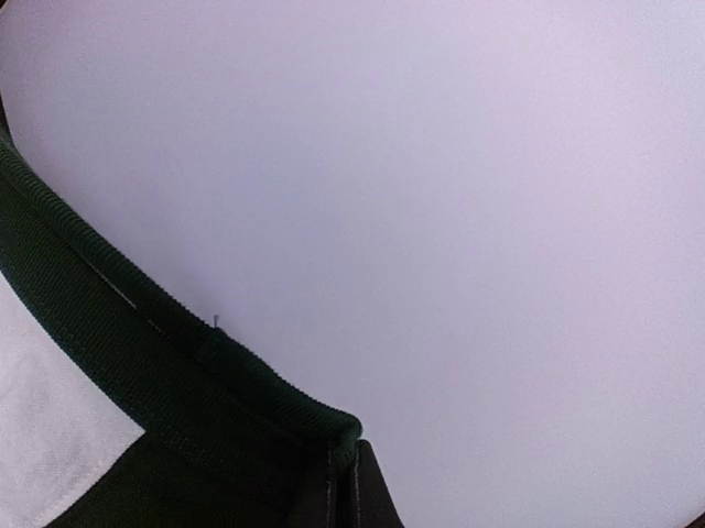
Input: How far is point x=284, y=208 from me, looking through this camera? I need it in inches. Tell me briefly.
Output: The distance from the camera to point x=284, y=208 is 11.3 in.
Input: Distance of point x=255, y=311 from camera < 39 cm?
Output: Yes.
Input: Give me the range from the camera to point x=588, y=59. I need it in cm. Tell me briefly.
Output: Along the camera's viewing axis, point x=588, y=59 is 22.8 cm out.
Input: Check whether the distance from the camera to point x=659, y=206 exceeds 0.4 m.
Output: No.
